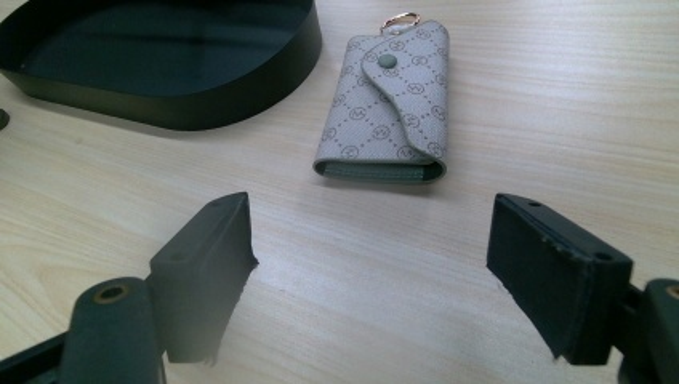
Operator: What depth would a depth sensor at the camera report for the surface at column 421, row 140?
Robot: Looks like 0.157m.
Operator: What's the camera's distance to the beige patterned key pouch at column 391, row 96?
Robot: 0.172m or so.
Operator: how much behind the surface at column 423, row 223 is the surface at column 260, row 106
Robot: 0.057m more distance.
